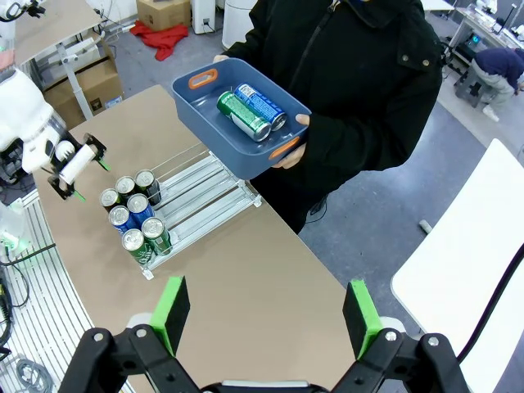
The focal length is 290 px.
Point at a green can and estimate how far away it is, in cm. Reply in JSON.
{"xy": [255, 126], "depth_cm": 61.3}
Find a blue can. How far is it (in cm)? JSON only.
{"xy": [254, 98], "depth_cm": 63.7}
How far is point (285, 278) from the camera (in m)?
0.750
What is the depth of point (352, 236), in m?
1.830
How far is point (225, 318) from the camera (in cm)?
68.8
